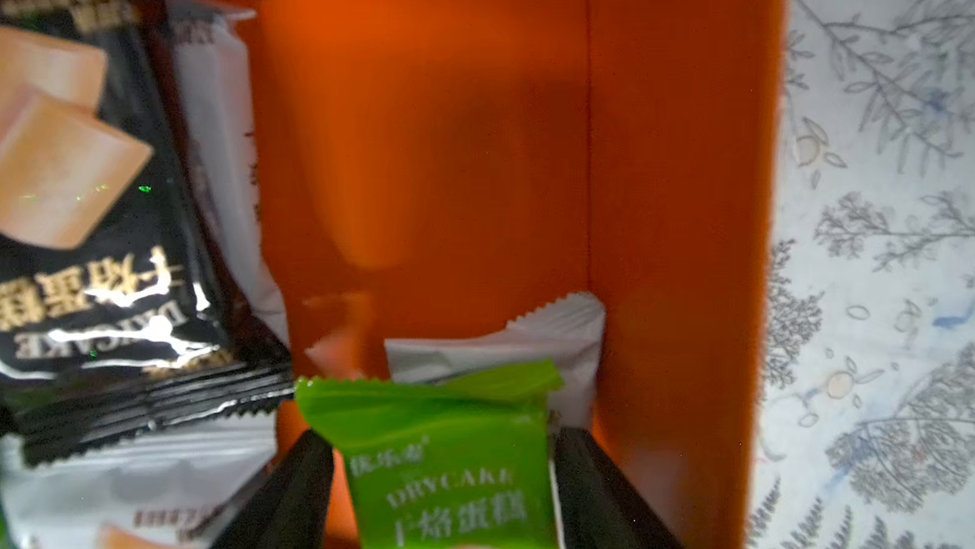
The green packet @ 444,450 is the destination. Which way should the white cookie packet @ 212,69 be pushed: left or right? right
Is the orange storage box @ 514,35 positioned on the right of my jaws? Yes.
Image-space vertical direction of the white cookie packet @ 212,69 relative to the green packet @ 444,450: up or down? up
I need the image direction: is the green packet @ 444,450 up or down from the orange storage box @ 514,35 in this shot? down
